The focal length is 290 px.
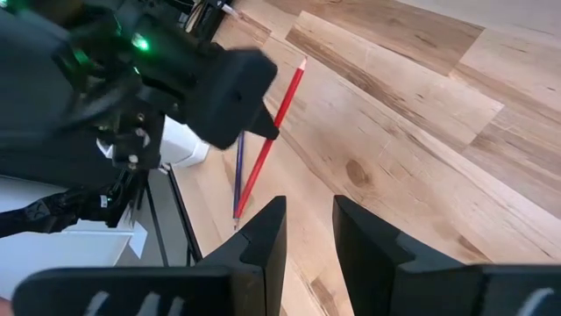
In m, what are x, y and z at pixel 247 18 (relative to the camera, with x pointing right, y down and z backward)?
(-0.066, -0.240, -0.488)

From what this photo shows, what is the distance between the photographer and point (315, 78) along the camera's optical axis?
0.340m

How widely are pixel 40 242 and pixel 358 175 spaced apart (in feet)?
10.406

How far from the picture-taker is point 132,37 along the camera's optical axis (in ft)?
0.532

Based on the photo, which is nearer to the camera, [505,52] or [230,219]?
[505,52]

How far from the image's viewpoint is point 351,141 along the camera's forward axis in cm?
28.3

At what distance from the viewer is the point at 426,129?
23.4 centimetres

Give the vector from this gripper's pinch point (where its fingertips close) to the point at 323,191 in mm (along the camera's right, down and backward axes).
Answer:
(28, 15, -183)

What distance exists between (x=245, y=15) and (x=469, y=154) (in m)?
0.432

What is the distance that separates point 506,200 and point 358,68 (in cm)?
17.8

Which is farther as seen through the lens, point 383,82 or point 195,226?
point 195,226

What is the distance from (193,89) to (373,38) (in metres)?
0.202

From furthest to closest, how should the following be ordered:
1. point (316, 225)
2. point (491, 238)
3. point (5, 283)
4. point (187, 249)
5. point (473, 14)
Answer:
1. point (5, 283)
2. point (187, 249)
3. point (316, 225)
4. point (473, 14)
5. point (491, 238)

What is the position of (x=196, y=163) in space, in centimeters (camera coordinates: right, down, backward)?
(-15.4, 0.8, -49.2)

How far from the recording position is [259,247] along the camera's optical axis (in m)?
0.066

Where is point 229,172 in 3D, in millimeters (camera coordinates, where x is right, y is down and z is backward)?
(-83, 20, -420)

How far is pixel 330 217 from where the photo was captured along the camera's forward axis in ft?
0.920

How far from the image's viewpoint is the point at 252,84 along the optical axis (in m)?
0.152

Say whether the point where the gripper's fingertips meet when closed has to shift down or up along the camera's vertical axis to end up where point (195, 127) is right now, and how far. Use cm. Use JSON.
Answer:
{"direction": "up", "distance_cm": 3.5}

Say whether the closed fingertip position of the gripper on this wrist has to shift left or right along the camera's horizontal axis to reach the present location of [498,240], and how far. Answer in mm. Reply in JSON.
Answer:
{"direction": "right", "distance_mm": 129}

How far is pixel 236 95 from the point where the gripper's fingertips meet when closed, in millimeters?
76

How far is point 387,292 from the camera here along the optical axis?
0.063m

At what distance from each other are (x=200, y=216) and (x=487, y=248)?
0.375 m

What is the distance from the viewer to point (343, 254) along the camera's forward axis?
92mm

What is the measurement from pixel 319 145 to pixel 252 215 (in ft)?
0.422

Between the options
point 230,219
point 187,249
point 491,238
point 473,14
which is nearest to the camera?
point 491,238

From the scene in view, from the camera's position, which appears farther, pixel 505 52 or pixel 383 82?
pixel 383 82
